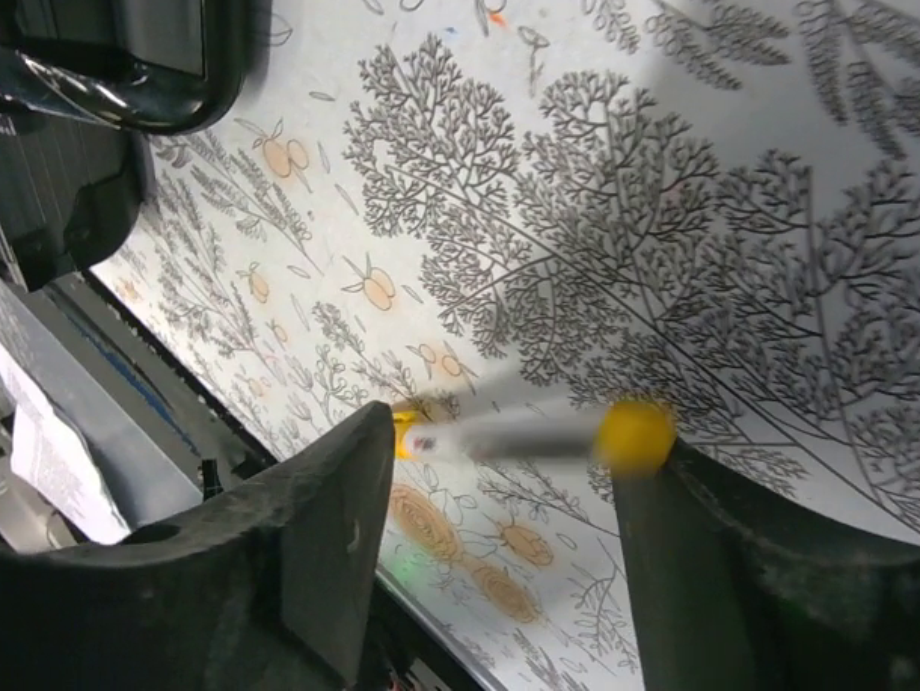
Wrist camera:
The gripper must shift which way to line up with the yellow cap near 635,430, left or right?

Right, I think.

